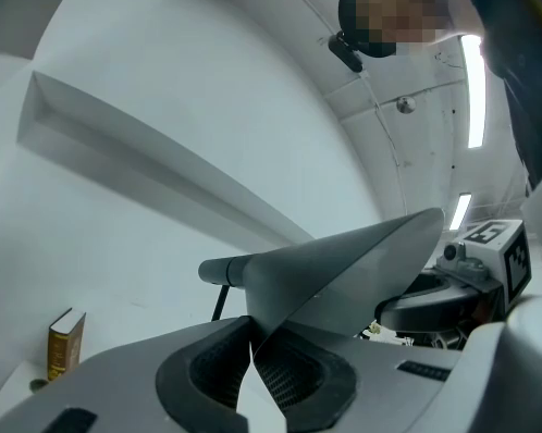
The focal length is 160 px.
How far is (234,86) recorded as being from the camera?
0.589m

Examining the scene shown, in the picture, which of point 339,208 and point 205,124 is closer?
point 205,124

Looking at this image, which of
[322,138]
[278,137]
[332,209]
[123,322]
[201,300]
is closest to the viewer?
[123,322]

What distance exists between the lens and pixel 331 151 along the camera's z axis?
49.72 inches

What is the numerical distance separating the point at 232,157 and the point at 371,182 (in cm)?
270.6

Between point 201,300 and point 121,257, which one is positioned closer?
point 121,257

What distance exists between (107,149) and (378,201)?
3.577 metres

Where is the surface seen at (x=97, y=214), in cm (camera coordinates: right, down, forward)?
(-47.5, -2.0, 31.2)

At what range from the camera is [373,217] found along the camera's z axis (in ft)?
7.432

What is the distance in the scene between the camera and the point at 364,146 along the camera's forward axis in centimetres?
199.0

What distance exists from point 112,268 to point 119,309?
12.1 centimetres

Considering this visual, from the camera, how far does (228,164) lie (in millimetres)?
491

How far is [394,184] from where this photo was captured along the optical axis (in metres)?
2.395

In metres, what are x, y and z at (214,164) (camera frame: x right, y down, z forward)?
(-0.160, -0.154, 0.455)

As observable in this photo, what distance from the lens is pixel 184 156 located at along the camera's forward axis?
16.80 inches

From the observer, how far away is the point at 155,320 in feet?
1.183

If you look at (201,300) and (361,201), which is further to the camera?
(361,201)

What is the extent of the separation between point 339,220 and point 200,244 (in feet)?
3.005

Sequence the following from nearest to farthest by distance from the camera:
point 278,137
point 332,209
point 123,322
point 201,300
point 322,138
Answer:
point 123,322 → point 201,300 → point 278,137 → point 332,209 → point 322,138

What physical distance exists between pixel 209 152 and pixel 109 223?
35.7cm

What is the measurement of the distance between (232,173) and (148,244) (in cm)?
33.8

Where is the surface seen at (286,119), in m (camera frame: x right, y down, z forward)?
(0.092, -0.523, 0.835)

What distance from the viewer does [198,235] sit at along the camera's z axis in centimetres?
53.9
